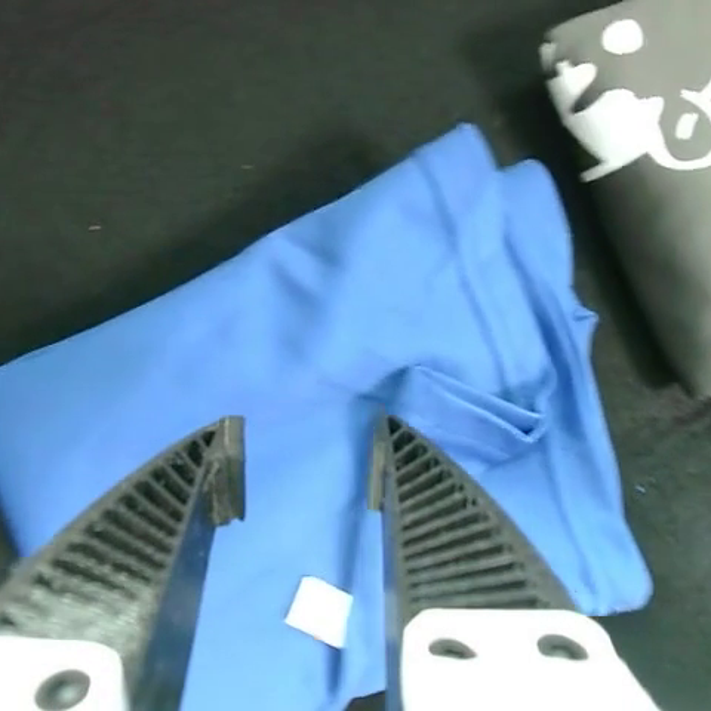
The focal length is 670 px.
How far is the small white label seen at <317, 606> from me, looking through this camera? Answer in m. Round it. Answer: About 0.23m
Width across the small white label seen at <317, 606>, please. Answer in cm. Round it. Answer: About 2cm
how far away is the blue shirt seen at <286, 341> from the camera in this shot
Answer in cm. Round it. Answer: About 24cm
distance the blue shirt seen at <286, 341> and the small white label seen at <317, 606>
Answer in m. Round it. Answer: About 0.09m
